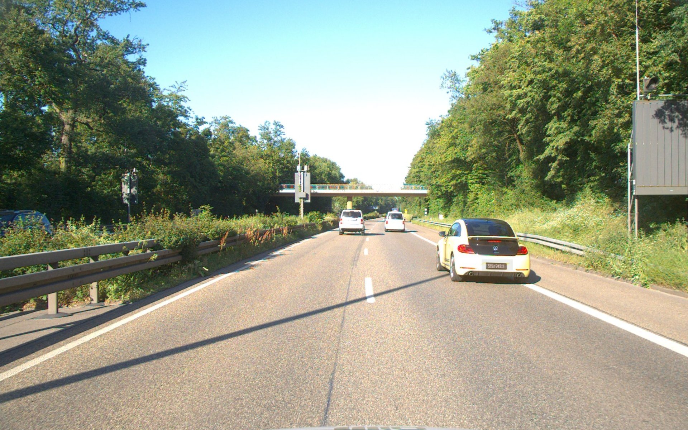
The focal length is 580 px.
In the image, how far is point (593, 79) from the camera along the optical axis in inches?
886

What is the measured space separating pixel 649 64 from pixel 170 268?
54.1ft

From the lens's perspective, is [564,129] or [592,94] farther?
[564,129]

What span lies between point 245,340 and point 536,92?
2623 cm

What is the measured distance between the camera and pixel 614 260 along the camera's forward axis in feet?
51.1

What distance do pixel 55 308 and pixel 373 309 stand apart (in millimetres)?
4823

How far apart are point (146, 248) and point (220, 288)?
1942 millimetres

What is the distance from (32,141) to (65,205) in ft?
35.3

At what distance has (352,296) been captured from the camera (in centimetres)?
1086

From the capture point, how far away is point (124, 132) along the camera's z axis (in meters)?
42.8

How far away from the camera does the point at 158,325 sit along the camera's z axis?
306 inches

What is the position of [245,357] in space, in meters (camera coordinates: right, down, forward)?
(-1.10, 1.48, 6.14)

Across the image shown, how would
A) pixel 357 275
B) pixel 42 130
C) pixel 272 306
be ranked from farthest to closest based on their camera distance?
pixel 42 130 > pixel 357 275 > pixel 272 306

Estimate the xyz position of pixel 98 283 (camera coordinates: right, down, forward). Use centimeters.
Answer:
(-429, 118, 989)

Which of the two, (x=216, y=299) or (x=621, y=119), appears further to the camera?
(x=621, y=119)

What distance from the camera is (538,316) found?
9013 mm

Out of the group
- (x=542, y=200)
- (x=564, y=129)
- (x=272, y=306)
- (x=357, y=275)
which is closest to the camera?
(x=272, y=306)

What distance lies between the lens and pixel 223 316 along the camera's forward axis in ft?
27.6

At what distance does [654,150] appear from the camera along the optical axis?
57.9ft

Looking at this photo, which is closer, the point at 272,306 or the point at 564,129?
the point at 272,306

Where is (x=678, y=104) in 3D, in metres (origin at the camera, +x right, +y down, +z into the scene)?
(9.98, -3.11, 17.58)

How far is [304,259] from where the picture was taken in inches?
735

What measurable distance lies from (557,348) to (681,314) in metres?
4.13
